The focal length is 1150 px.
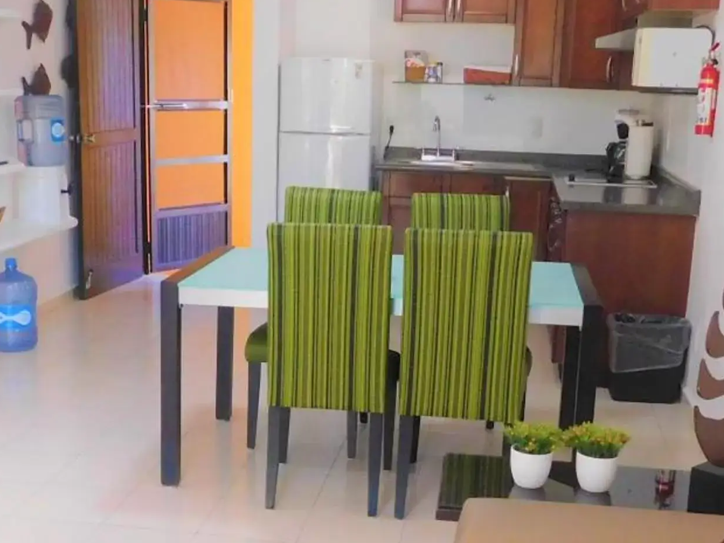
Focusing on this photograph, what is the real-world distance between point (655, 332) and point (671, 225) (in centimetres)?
52

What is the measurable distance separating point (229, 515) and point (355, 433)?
0.83 metres

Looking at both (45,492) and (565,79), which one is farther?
(565,79)

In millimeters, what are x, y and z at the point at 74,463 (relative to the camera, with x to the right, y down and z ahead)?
(-1064, 710, 4129)

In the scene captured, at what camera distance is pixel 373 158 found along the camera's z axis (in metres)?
7.34

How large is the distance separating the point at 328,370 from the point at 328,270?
0.34m

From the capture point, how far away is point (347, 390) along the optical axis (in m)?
3.69

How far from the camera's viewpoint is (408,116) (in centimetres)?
756

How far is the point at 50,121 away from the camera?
6.20 meters

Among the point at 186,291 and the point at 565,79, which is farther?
the point at 565,79

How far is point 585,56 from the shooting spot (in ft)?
23.2

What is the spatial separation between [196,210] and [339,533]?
4.88 meters

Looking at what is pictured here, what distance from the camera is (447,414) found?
12.2 ft

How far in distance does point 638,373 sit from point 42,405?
8.62 feet

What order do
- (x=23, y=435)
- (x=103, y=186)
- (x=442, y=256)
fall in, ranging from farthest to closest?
(x=103, y=186)
(x=23, y=435)
(x=442, y=256)

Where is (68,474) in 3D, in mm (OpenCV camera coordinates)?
(-1056, 730, 4010)

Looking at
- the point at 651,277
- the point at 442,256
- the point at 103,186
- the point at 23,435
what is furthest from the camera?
the point at 103,186

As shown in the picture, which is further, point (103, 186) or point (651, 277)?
point (103, 186)

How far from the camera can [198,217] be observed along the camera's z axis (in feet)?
26.9

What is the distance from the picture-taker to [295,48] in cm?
744

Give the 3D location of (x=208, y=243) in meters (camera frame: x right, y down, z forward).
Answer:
(-1.12, -0.19, 8.32)

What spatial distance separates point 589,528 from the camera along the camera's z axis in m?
2.22

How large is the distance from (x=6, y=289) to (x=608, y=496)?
396cm
